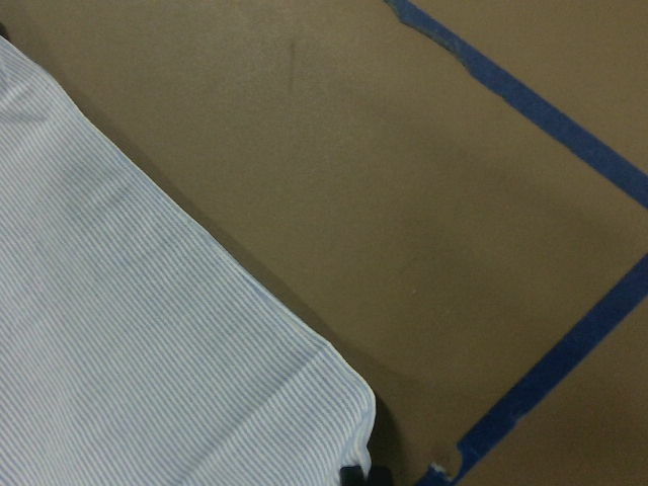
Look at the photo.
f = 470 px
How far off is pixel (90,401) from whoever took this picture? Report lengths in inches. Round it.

9 inches

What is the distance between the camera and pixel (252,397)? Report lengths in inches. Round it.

8 inches

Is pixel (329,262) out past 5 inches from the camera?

yes

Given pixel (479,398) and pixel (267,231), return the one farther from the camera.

pixel (267,231)

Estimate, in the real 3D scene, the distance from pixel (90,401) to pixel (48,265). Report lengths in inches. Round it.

3 inches

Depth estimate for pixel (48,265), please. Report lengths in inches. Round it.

9 inches

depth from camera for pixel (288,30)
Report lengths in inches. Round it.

9 inches

